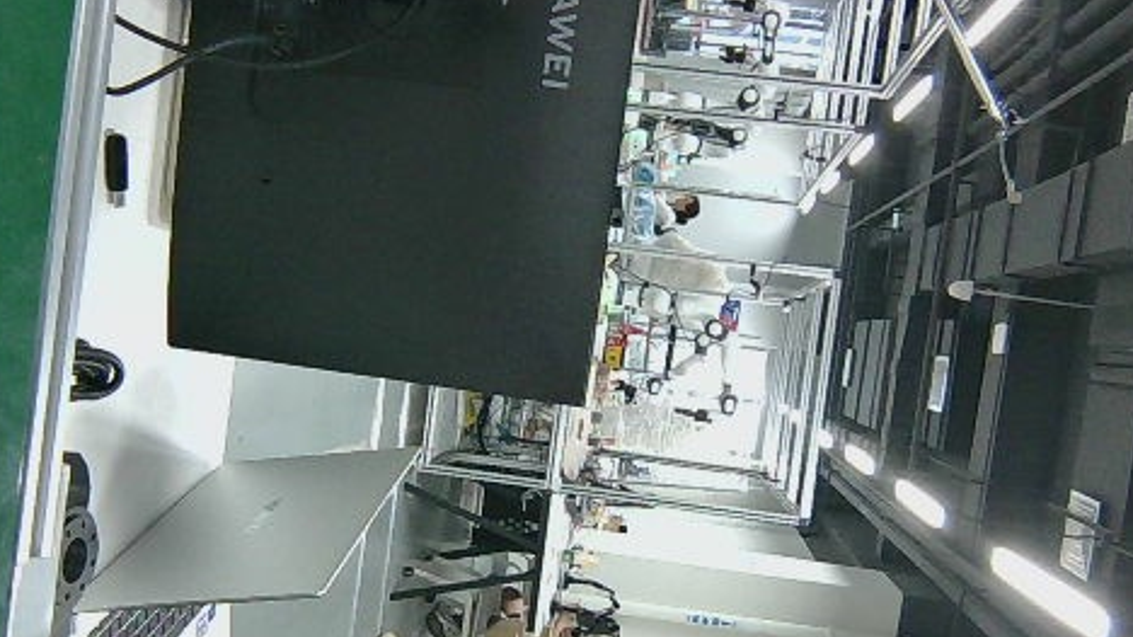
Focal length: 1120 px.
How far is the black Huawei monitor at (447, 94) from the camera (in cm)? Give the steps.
True span ≈ 31.4 cm
Opposite edges: (184, 58), (621, 119)
Span in pixels = √((621 - 184)² + (119 - 58)²) = 441 px
Depth = focal length × true span / span in pixels = 1120 × 31.4 / 441 = 79.7 cm
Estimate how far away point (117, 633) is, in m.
0.95
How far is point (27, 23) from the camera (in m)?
0.32
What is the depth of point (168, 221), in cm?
88.7
